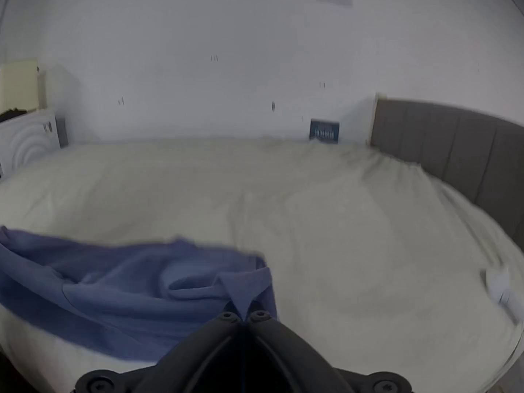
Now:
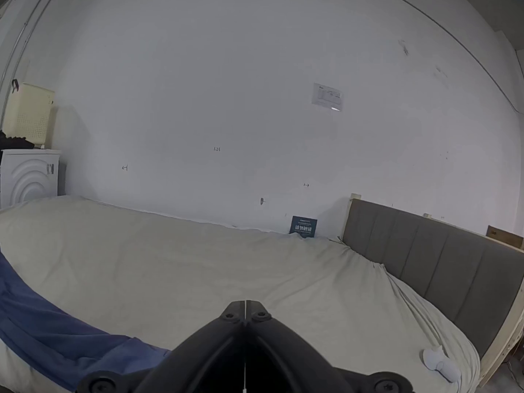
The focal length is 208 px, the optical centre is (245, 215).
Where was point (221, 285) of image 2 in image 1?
[216, 182]
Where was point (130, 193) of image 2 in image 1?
[131, 124]
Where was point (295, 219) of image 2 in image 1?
[313, 123]
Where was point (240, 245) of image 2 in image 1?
[249, 147]
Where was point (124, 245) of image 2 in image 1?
[114, 165]
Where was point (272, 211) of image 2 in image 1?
[286, 116]
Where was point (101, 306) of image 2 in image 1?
[70, 224]
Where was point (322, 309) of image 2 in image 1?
[349, 204]
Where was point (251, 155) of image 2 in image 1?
[254, 58]
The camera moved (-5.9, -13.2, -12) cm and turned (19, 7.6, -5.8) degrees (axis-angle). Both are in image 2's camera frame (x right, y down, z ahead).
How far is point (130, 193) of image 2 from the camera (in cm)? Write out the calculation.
Same point in image 1: (131, 124)
Lens distortion: too large to triangulate
Depth by eye ≈ 132.3 cm
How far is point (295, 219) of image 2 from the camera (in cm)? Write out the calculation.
Same point in image 1: (313, 123)
Lens distortion: too large to triangulate
Depth by eye ≈ 137.0 cm
